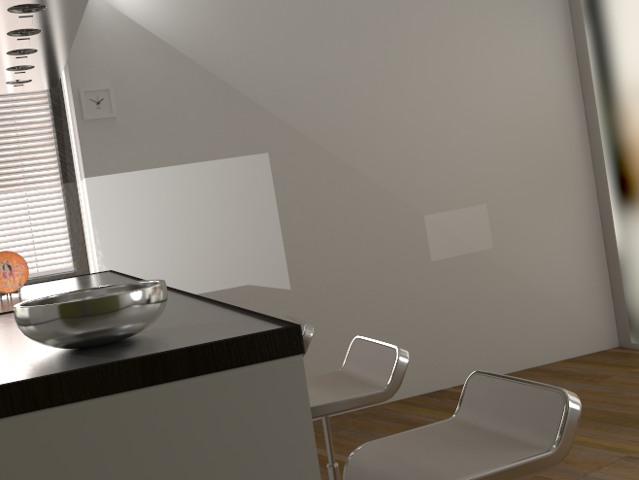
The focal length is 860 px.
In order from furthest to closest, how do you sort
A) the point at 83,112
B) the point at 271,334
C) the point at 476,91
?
the point at 476,91, the point at 83,112, the point at 271,334

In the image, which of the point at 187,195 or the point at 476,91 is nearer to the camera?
the point at 187,195

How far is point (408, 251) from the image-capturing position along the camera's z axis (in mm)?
5518

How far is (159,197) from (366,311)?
1.47 meters

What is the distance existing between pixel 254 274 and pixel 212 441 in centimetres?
362

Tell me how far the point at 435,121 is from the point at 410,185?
0.45 m

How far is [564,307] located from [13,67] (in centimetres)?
405

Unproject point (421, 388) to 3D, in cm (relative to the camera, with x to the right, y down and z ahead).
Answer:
(65, 94, 555)

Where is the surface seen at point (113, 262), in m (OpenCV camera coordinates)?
(-1.17, 0.13, 4.87)

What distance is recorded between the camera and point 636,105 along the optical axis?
18.0 feet

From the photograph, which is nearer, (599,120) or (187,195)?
(187,195)

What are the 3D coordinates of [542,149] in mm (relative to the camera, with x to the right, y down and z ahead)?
(1514, -619, 5866)

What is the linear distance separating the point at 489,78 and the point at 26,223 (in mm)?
3101

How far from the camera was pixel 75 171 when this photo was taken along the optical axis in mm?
5309

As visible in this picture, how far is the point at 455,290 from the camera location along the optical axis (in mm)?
5637

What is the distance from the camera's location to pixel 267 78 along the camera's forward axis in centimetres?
519

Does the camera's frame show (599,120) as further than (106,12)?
Yes

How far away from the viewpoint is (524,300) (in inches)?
229

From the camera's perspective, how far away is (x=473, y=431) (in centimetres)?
213

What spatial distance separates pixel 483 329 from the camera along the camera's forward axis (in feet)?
18.7

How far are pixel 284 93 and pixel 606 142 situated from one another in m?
2.23

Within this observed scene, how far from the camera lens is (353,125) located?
5386 millimetres

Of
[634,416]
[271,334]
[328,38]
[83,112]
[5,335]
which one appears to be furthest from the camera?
[328,38]
